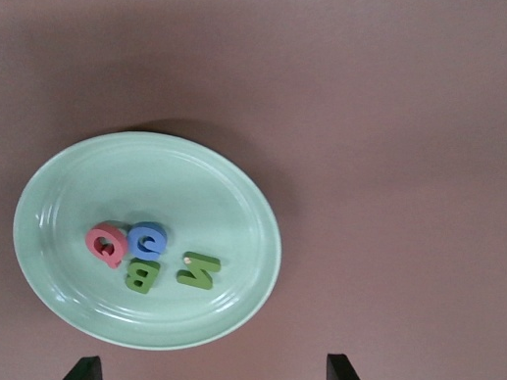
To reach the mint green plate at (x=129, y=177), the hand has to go left.
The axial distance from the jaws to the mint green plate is 12 cm.
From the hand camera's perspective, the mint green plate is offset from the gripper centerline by 8 cm up.
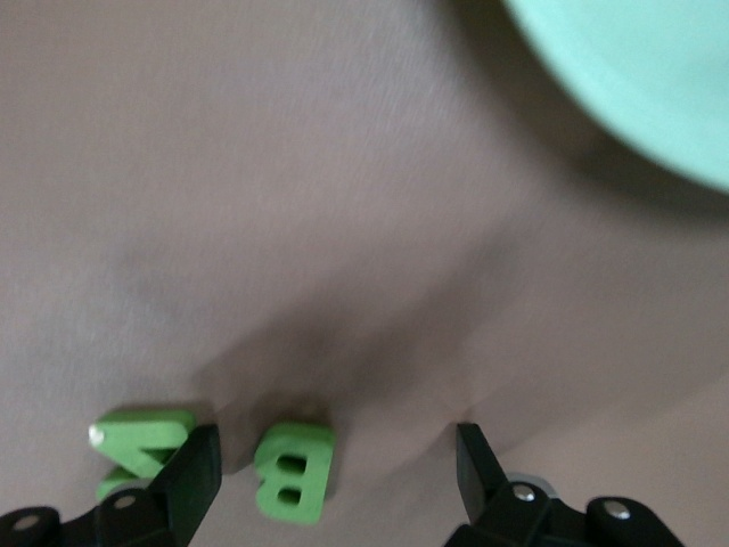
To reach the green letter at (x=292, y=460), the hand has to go left.
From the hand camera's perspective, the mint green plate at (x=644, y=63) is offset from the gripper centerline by 12 cm up.
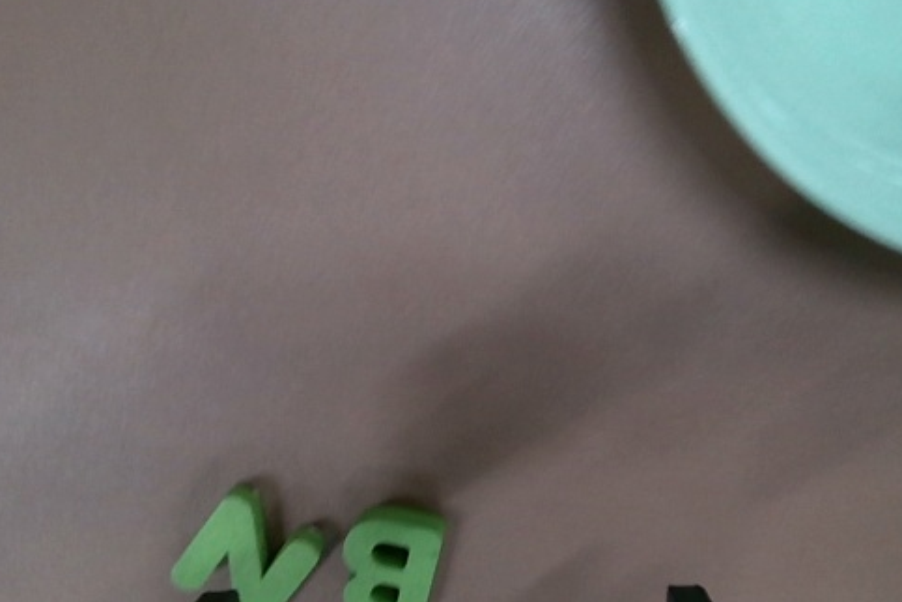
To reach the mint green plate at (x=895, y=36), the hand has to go right.
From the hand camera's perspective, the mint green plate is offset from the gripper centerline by 13 cm up.
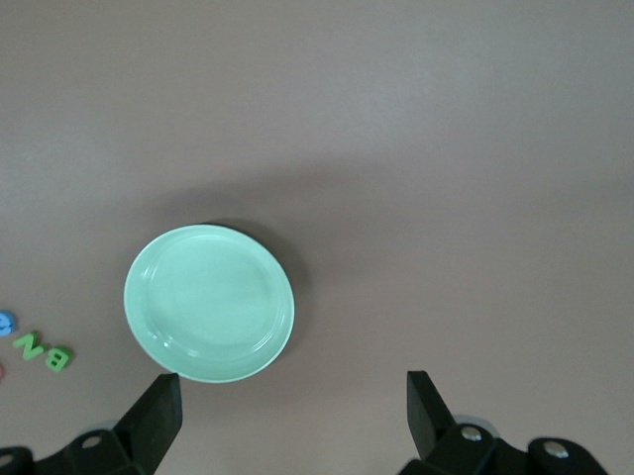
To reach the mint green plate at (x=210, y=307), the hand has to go left.
